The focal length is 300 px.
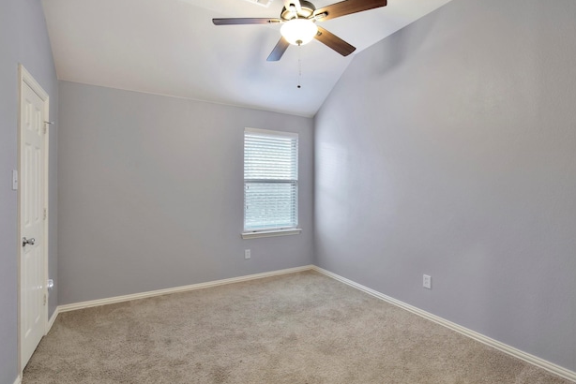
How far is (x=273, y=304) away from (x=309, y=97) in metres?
2.74

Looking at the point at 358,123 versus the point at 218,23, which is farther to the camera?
the point at 358,123

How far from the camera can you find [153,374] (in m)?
2.06

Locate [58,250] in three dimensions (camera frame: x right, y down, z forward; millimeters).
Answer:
(-2332, 597, 3091)

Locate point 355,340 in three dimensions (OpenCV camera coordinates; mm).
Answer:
(554, 1227, 2500)

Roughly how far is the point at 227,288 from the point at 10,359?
7.15ft

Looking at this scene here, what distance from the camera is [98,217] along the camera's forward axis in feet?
10.7

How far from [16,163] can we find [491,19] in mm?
3575

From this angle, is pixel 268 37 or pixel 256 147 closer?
pixel 268 37

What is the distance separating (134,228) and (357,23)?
3.28m

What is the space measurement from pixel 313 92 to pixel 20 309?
12.1 ft

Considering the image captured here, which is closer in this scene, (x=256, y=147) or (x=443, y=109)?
(x=443, y=109)

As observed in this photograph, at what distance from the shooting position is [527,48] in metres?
2.20

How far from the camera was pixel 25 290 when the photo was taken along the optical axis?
2105 mm

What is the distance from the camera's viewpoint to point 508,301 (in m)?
2.32

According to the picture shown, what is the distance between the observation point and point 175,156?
12.0ft

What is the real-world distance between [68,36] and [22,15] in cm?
81

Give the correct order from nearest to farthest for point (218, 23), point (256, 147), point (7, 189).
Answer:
point (7, 189) → point (218, 23) → point (256, 147)

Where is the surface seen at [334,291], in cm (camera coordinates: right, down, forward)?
(56, 120, 365)

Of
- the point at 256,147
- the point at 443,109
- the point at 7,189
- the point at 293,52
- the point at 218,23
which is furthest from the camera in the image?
the point at 256,147

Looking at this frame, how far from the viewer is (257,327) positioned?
275cm

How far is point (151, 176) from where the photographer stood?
11.6 ft

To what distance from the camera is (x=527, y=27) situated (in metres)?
2.19
